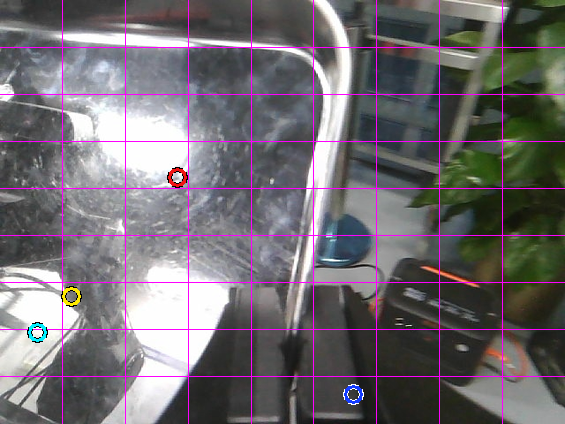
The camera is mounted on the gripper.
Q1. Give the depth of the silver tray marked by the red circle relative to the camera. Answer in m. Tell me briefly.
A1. Estimated at 0.177m.

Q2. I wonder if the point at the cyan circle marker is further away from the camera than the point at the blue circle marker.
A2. Yes.

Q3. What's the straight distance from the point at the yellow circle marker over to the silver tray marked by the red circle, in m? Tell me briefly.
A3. The distance is about 0.066m.

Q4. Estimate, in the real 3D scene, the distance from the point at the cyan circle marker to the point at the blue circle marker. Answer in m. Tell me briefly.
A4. Approximately 0.154m.

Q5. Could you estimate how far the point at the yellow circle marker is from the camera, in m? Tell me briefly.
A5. Maybe 0.182m.

